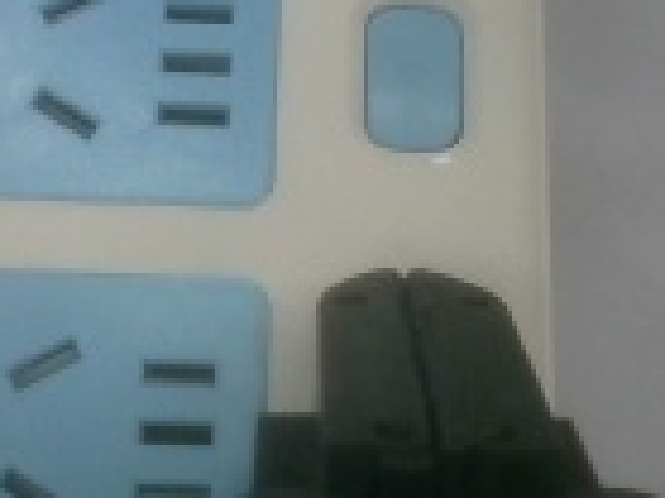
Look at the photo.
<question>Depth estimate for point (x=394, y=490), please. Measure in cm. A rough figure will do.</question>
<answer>I'd estimate 8 cm.</answer>
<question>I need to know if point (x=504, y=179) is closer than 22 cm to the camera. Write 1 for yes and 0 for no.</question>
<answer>1</answer>
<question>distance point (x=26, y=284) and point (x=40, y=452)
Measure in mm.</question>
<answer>It comes to 18 mm.</answer>
